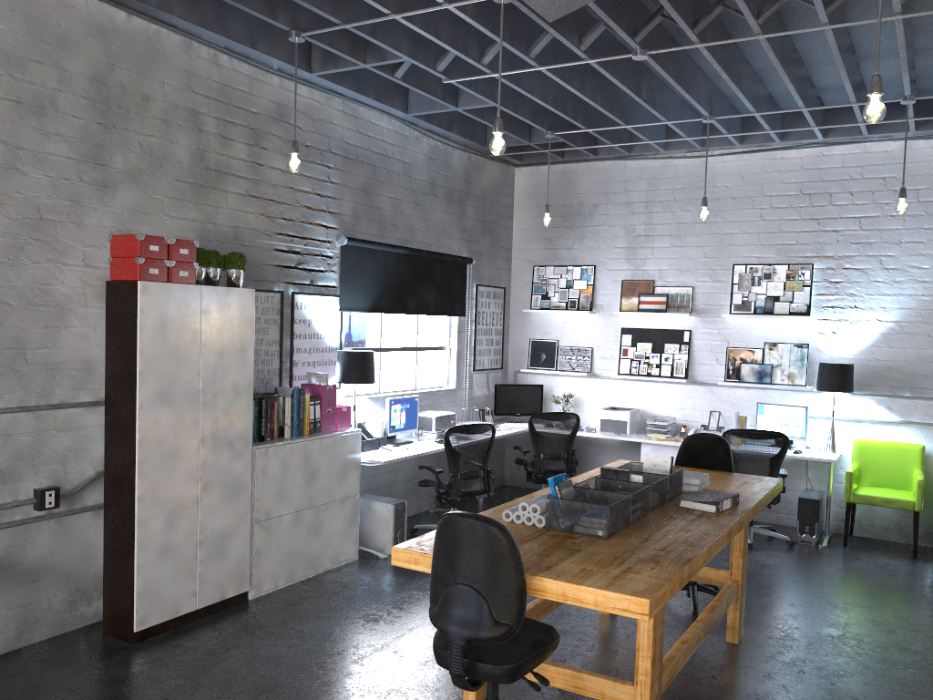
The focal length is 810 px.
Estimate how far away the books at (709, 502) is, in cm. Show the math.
Endpoints: (680, 498), (738, 504)
True size ~ 31.6 cm
Apparent size = sqrt((738 - 680)**2 + (504 - 498)**2) = 58 px
Distance from the camera = focal length * true size / apparent size = 810 * 31.6 / 58 = 441.3 cm
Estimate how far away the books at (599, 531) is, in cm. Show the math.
Endpoints: (574, 526), (622, 529)
True size ~ 22.3 cm
Apparent size = sqrt((622 - 574)**2 + (529 - 526)**2) = 48 px
Distance from the camera = focal length * true size / apparent size = 810 * 22.3 / 48 = 376.3 cm
